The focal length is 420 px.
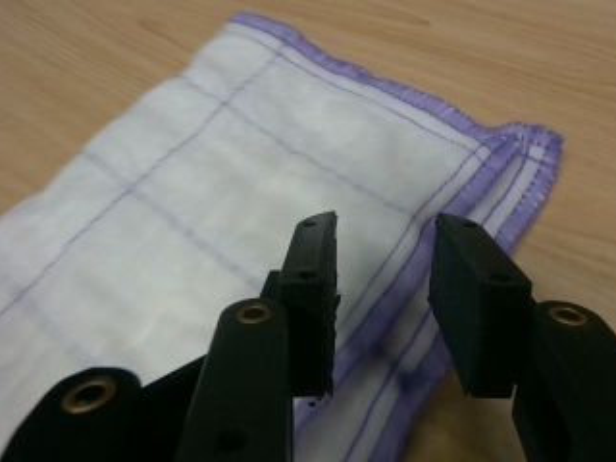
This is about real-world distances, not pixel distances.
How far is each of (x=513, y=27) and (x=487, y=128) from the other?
0.200 feet

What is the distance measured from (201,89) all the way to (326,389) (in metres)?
0.157

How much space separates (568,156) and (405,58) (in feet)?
0.259

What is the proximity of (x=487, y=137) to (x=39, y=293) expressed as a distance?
0.541 feet

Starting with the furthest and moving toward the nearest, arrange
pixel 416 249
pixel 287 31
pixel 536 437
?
pixel 287 31 → pixel 416 249 → pixel 536 437

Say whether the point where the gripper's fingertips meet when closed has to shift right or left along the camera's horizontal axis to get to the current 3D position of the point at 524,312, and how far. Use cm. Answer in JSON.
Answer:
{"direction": "right", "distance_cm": 1.8}

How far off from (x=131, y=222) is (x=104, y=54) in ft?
0.376

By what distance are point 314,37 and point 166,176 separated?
0.095m

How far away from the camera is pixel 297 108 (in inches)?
6.80

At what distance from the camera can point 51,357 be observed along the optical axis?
135mm

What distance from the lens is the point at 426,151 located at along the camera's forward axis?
147mm

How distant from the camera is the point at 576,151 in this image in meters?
0.135

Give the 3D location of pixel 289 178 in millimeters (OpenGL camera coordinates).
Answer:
(-6, 19, -154)

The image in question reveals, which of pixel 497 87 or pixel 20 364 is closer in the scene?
pixel 20 364

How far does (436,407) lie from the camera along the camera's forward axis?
0.344ft

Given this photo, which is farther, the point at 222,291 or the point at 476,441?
the point at 222,291

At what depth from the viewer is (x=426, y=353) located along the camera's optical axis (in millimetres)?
111

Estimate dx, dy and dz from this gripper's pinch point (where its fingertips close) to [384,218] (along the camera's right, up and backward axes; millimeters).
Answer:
(7, 11, -25)

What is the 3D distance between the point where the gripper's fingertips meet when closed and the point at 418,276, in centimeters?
2.0

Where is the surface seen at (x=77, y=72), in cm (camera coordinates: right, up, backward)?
(-11.5, 8.0, -21.9)

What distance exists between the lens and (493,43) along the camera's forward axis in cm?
17.0

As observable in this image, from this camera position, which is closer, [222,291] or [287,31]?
[222,291]

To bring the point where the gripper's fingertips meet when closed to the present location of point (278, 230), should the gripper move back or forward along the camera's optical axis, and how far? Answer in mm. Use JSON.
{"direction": "forward", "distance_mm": 32}

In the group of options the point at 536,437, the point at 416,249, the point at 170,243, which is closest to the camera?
the point at 536,437

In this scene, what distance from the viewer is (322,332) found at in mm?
73

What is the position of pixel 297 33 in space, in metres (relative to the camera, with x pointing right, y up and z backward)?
(-0.005, 0.093, -0.197)

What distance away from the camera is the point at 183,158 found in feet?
0.562
